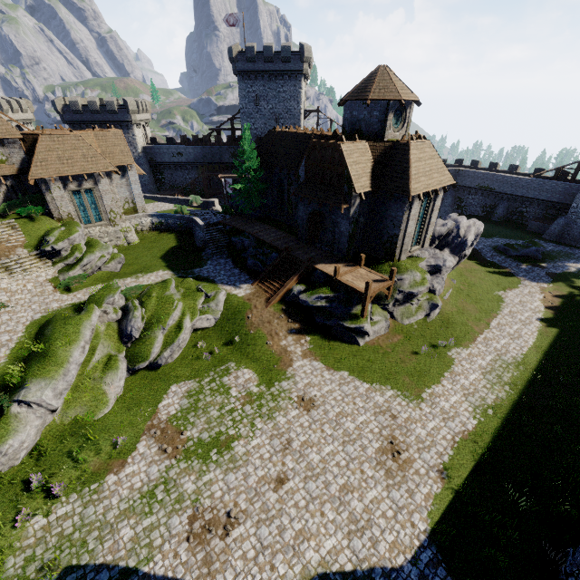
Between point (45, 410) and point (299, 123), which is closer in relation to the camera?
point (45, 410)

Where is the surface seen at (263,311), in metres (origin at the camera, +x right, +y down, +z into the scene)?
(-2.14, 1.70, 23.19)

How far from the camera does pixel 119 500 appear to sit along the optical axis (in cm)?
1329

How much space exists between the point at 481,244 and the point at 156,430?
41.4 meters

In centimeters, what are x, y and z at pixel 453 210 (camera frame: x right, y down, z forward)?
(3005, -1457, 5328)

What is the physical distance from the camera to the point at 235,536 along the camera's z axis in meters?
12.2

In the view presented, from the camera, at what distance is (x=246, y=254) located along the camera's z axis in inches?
1130

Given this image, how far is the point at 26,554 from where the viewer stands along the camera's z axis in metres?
11.6

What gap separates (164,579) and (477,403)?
59.5 ft

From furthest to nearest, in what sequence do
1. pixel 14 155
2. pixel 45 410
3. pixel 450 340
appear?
pixel 14 155, pixel 450 340, pixel 45 410

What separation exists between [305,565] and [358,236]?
21166 millimetres

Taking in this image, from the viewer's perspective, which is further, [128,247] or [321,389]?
[128,247]

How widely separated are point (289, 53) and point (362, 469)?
4962 cm

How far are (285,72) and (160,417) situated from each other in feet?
154

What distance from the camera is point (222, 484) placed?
13.9 m

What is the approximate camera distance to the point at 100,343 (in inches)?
746

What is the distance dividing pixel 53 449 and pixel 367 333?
1981 centimetres

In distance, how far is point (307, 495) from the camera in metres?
13.5

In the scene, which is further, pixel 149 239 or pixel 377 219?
pixel 149 239

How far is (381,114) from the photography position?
22.3 m

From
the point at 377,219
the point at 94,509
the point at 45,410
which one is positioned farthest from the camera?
the point at 377,219

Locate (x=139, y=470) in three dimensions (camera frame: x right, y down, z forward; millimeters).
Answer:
(-7488, 8972, 14391)

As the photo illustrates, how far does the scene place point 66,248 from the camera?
2498 cm
